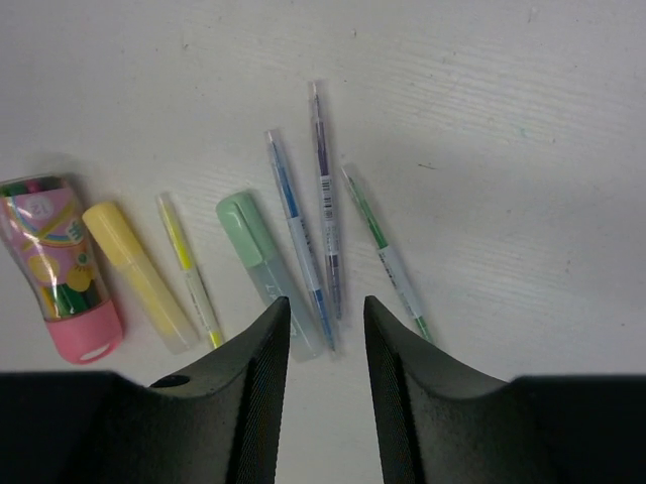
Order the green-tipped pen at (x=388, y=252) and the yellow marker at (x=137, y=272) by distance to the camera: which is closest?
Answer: The green-tipped pen.
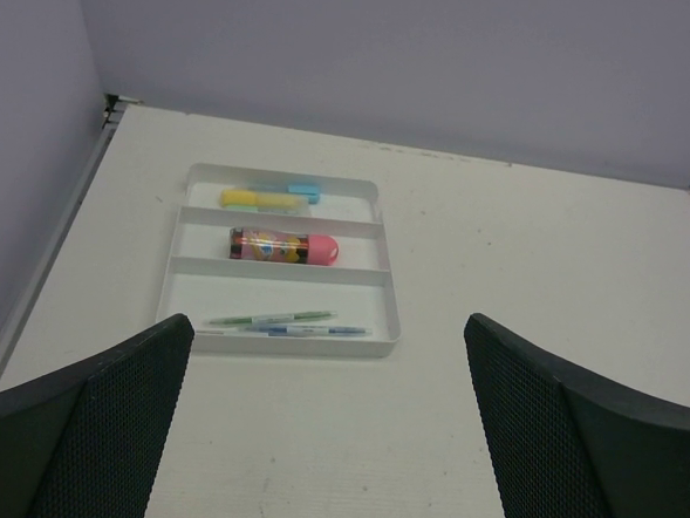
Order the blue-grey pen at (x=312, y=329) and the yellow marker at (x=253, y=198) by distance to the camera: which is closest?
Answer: The blue-grey pen.
